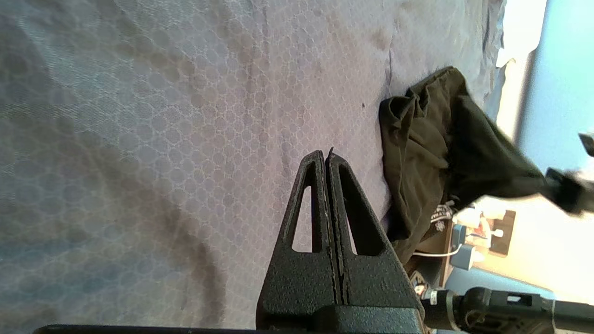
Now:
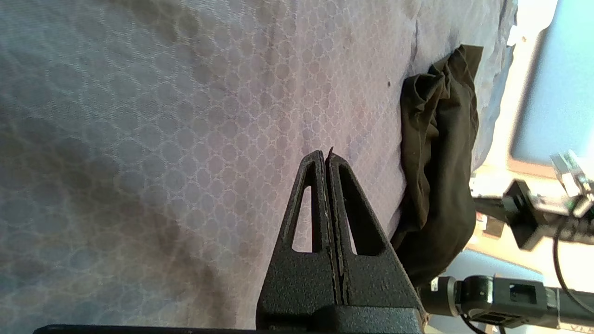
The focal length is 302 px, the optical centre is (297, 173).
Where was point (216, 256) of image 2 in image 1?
[209, 238]
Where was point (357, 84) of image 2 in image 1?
[330, 105]
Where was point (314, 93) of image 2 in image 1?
[290, 114]
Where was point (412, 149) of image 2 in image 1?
[393, 162]
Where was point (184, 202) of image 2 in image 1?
[184, 193]
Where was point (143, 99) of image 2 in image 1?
[156, 118]
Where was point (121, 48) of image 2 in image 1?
[142, 85]
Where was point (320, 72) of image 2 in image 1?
[294, 97]
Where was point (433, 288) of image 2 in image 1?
[432, 302]
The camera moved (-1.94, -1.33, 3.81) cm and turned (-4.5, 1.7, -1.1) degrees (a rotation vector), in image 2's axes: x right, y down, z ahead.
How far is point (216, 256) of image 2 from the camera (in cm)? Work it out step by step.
Match in image 1: (209, 238)
Lens distortion: small
Without the rotation = (209, 238) rotated by (4.5, -1.7, 1.1) degrees = (199, 212)
Disparity in y = 212 - 256 = -44 px
Pixels from centre = 212 - 173 = 39 px
Depth = (focal length * move down - pixels from centre * move ahead) / disparity = (302 * (-1.33) - 39 * 3.81) / (-44) = (-401.66 - 148.59) / (-44) = -550.25 / (-44) = 12.5 cm
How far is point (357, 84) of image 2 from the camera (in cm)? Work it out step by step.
Match in image 1: (330, 105)
Lens distortion: small
Without the rotation = (330, 105) rotated by (4.5, -1.7, 1.1) degrees = (323, 80)
Disparity in x = 323 - 357 = -34 px
Pixels from centre = 323 - 297 = 26 px
Depth = (focal length * move right - pixels from centre * move ahead) / disparity = (302 * (-1.94) - 26 * 3.81) / (-34) = (-585.88 - 99.06) / (-34) = -684.94 / (-34) = 20.1 cm
